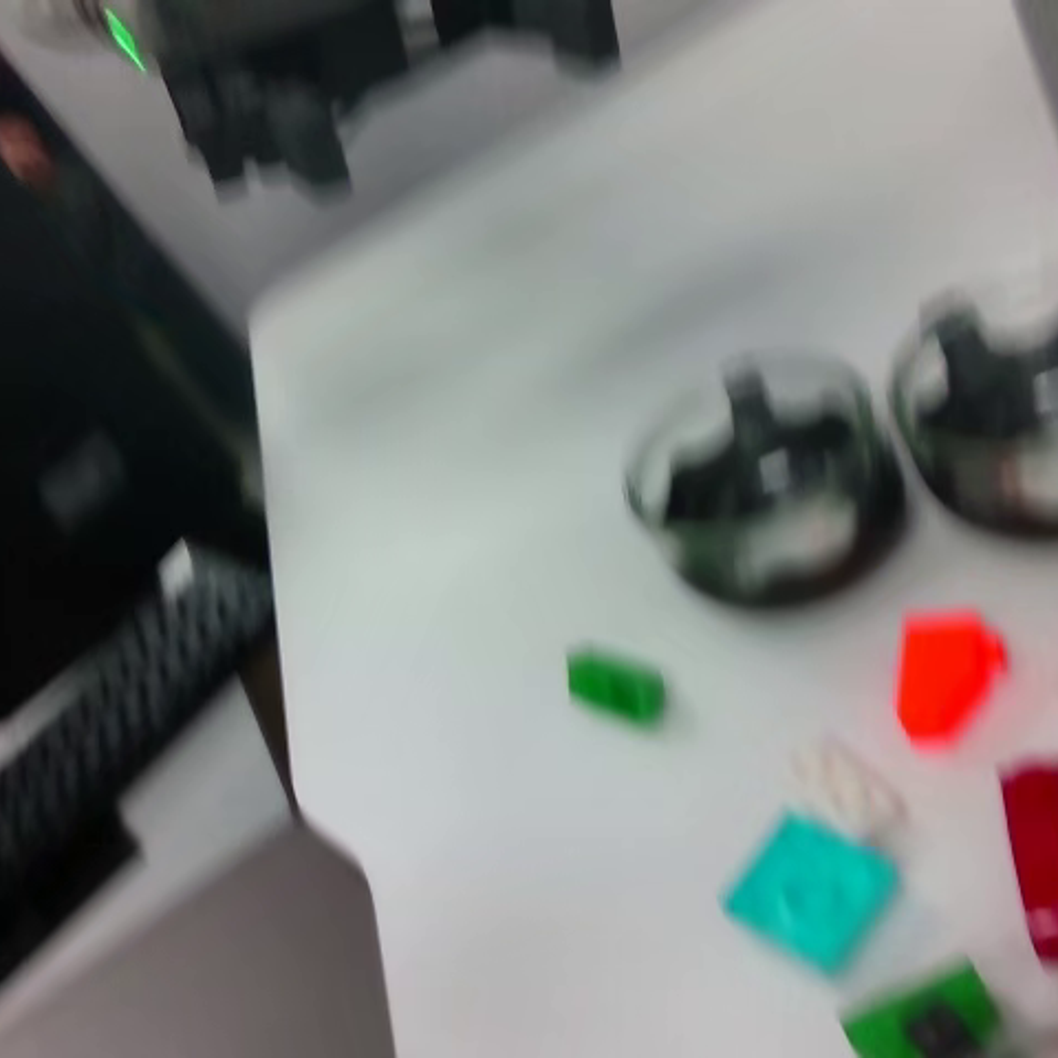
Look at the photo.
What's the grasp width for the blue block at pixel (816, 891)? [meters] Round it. 0.03 meters.
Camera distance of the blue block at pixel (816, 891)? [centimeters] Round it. 32 centimeters.
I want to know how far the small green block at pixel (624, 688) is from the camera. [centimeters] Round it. 40 centimeters.
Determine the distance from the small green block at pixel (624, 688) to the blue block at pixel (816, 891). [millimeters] 96 millimeters.
